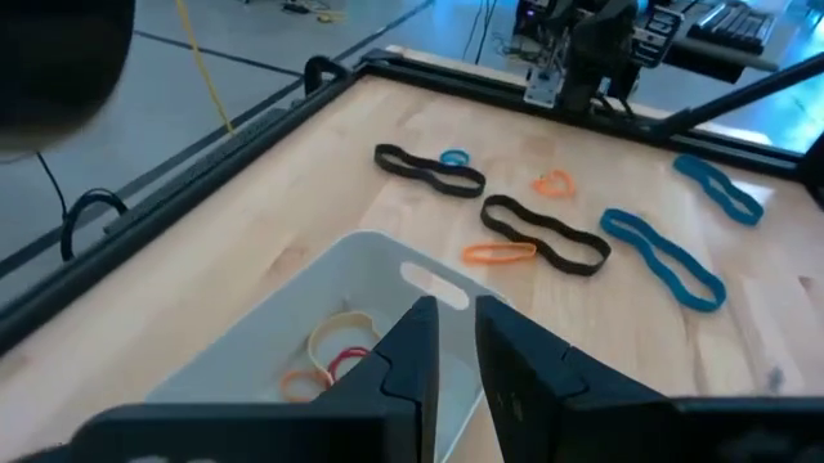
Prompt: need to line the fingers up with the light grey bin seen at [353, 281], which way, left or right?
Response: left

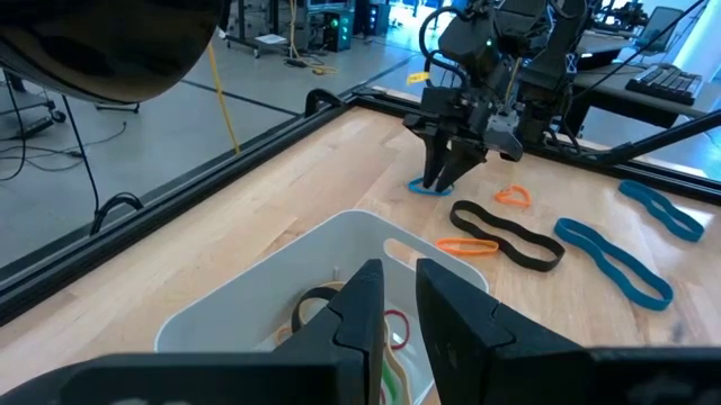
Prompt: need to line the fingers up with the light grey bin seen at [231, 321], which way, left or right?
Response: left

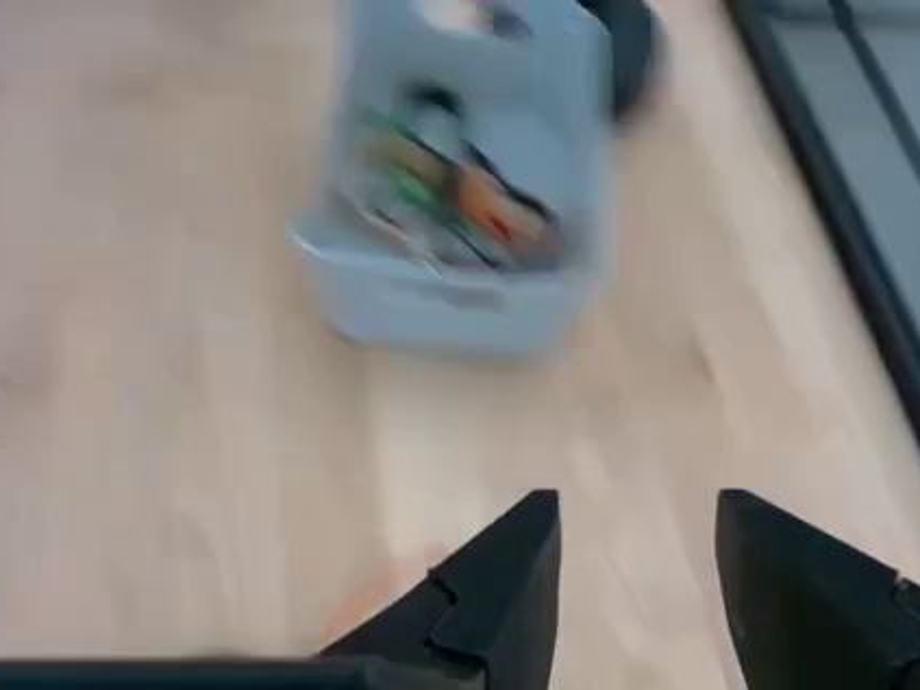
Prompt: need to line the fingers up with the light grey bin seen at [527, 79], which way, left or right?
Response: left

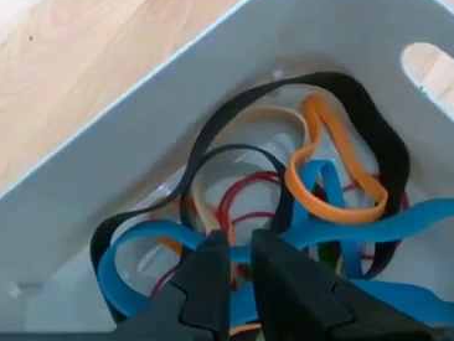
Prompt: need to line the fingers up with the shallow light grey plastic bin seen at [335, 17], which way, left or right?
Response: right

